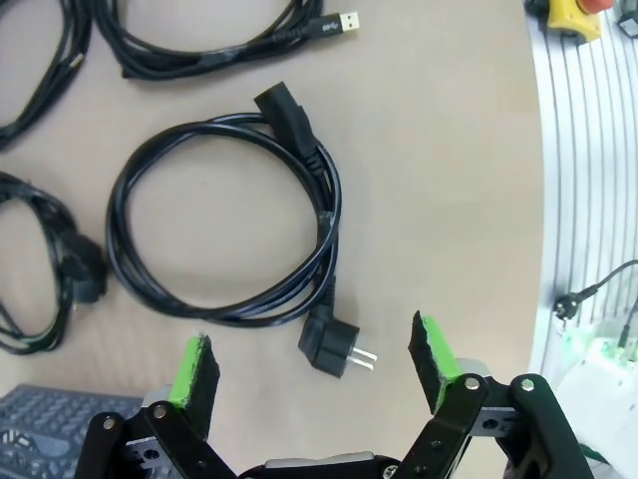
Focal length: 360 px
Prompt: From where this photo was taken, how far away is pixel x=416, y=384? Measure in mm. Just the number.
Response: 267

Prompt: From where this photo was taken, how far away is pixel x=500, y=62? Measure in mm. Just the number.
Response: 226

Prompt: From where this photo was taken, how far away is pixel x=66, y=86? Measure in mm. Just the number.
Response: 212

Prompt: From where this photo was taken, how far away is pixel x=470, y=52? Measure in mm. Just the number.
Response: 224

